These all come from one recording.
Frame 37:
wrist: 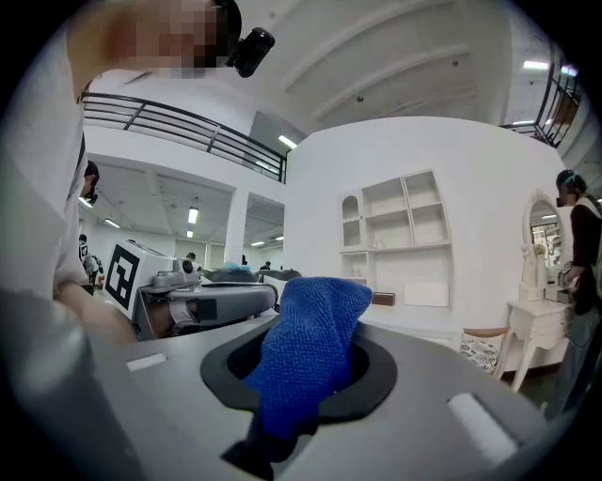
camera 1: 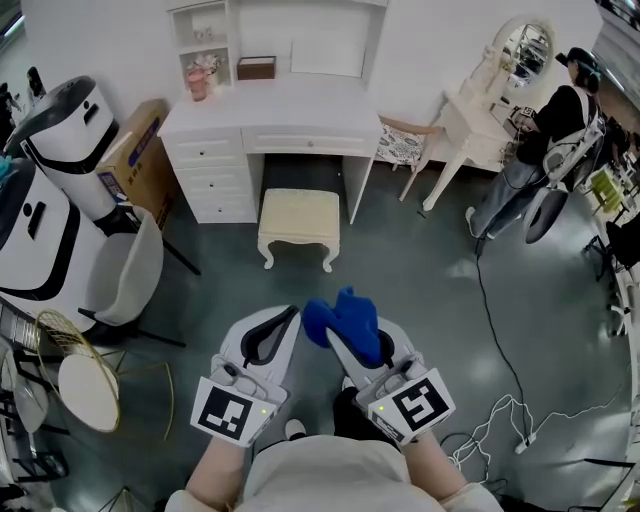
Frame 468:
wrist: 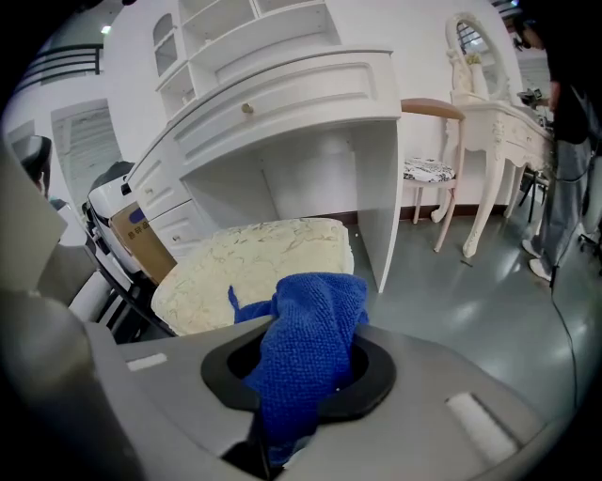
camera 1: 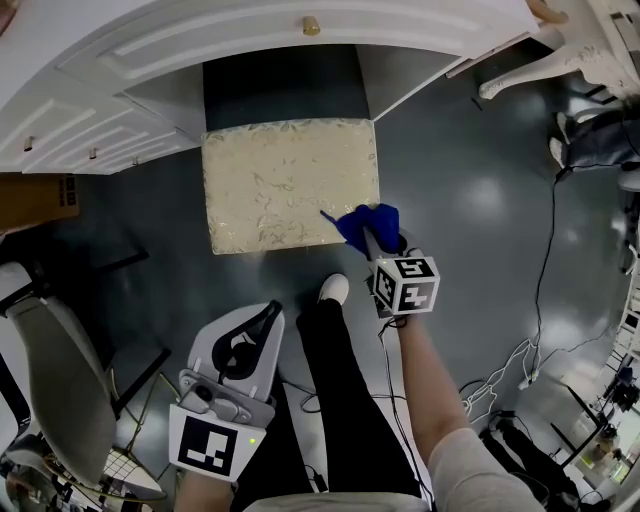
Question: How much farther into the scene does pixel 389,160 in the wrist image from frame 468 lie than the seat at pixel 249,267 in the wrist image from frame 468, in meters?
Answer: 0.11

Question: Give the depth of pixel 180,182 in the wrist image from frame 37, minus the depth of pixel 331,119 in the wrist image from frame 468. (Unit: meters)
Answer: 1.89

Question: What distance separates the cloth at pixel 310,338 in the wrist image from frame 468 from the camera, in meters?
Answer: 0.06

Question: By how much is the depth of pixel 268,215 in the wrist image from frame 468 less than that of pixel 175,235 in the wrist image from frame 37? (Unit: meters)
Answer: 3.69

